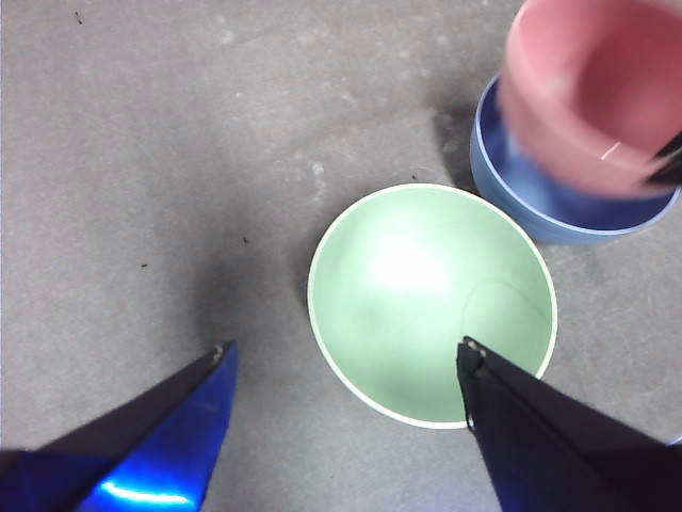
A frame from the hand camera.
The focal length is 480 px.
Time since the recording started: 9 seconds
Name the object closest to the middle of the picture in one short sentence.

It is a round, pale green bowl.

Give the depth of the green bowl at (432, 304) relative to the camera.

0.356 metres

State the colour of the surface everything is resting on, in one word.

Grey

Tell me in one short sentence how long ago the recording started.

The recording started 9 seconds ago.

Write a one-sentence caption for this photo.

A gripper hovers by a pale green bowl, with a pink one held above a blue one nearby.

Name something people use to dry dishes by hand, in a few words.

A tea towel

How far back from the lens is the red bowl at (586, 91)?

0.372 metres

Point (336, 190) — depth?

0.396 metres

